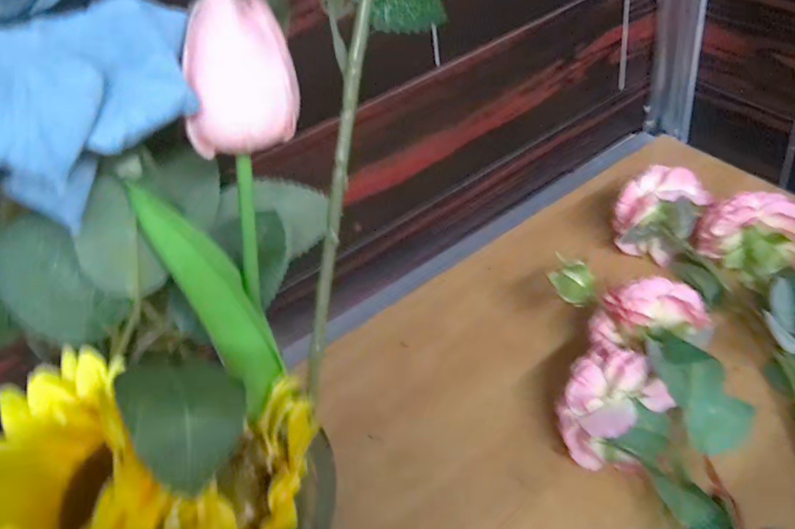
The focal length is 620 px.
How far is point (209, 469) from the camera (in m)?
0.152
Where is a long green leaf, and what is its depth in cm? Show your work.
Pixel: (198, 264)
Edges: (159, 196), (270, 388)
Apparent size = √((270 - 159)² + (388 - 196)²) = 222 px
Actual size ≈ 6.4 cm
Depth = focal length · actual size / apparent size = 620 · 6.4 / 222 = 17.9 cm
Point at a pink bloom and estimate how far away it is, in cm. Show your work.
Pixel: (235, 45)
Edges: (184, 72), (293, 65)
Apparent size = √((293 - 184)² + (72 - 65)²) = 109 px
Actual size ≈ 2.9 cm
Depth = focal length · actual size / apparent size = 620 · 2.9 / 109 = 16.5 cm
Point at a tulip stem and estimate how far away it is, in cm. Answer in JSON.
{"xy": [242, 164], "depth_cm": 18.6}
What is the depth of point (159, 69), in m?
0.158
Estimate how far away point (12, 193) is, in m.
0.148
